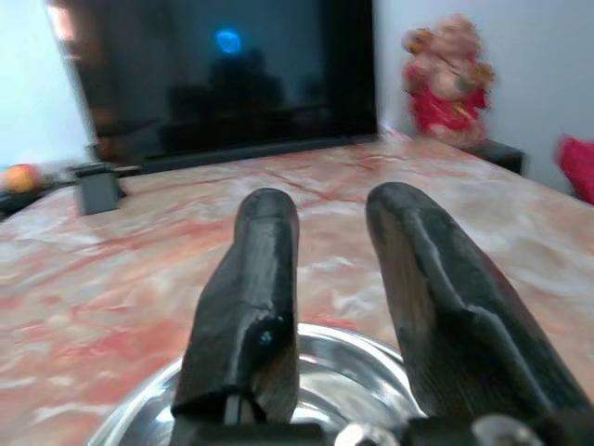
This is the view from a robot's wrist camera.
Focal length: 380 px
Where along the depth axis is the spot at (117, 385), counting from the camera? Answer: It's roughly 27.4 cm from the lens.
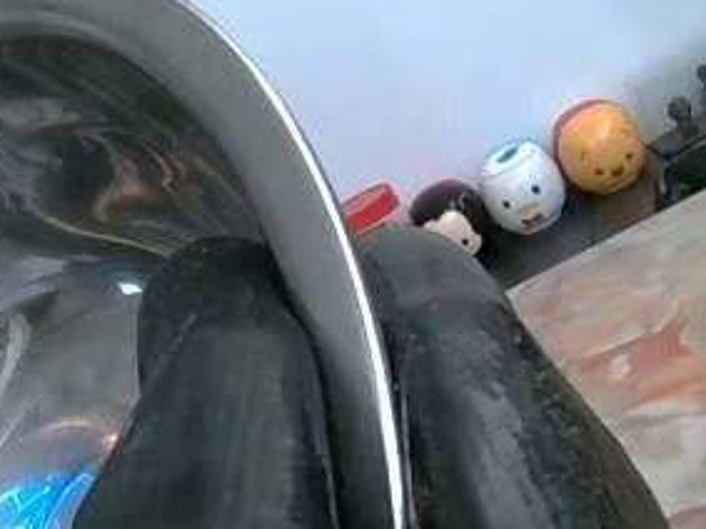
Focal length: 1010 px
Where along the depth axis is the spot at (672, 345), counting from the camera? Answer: It's roughly 55.7 cm from the lens.
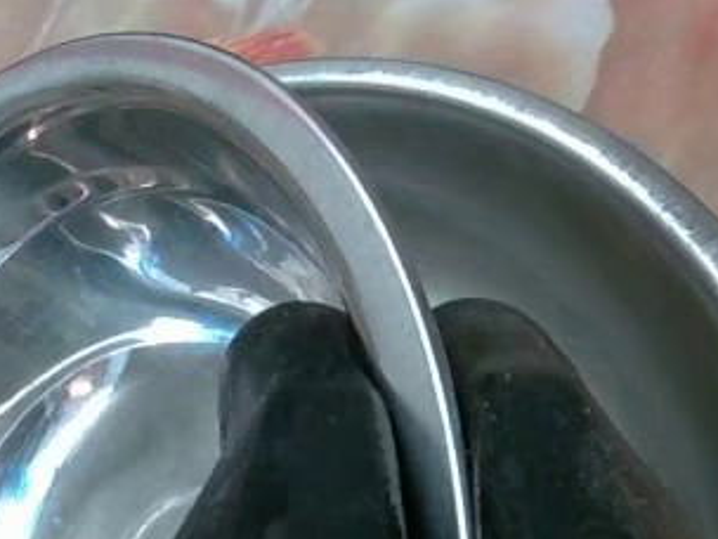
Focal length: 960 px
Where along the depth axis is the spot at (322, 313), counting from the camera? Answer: It's roughly 8.6 cm from the lens.
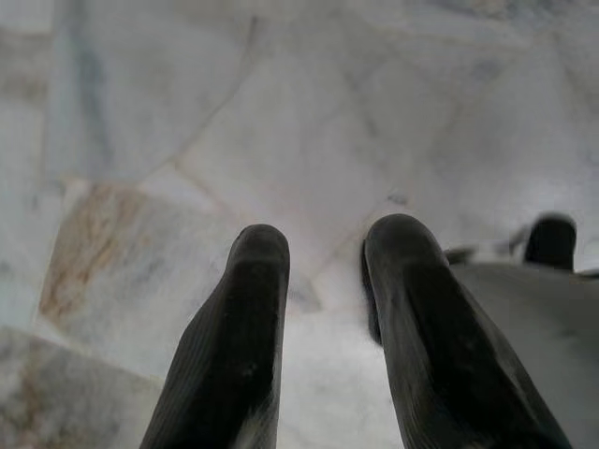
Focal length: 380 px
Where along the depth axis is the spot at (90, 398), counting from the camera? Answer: It's roughly 70.6 cm from the lens.
